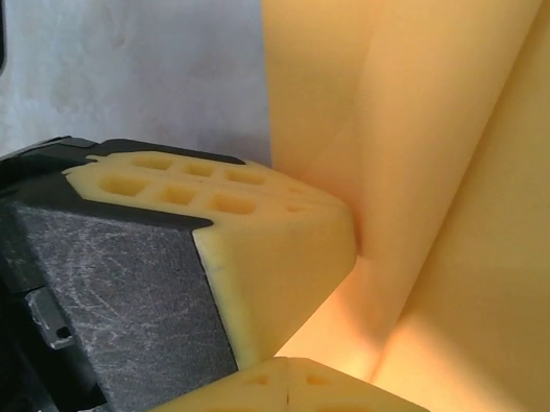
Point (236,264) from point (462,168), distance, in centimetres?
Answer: 5.0 cm
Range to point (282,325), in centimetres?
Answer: 8.3 cm
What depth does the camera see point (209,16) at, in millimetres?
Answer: 125 mm
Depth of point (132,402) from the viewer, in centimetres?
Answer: 8.7 cm
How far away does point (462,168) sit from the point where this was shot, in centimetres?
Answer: 8.4 cm
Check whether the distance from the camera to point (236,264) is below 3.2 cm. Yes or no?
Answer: no
